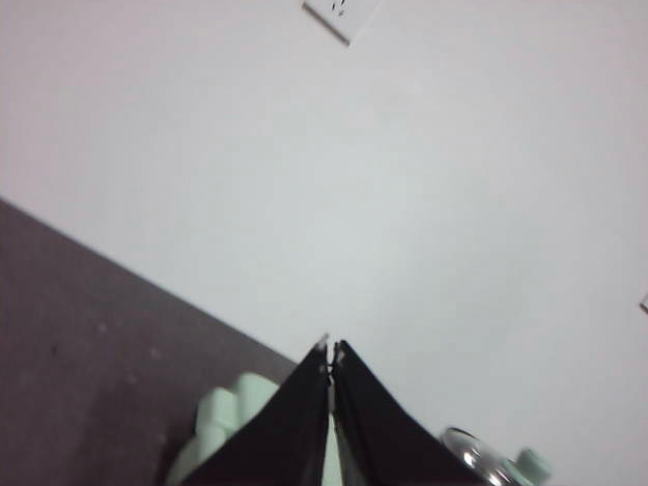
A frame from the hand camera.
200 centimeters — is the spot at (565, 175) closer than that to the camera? yes
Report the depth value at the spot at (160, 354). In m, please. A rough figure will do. 0.56 meters
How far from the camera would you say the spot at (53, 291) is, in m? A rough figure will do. 0.53 meters
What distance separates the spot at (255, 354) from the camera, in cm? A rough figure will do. 74 centimeters
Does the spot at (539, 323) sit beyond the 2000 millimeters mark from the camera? no
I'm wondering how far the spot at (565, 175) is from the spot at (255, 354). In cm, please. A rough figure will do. 62 centimeters
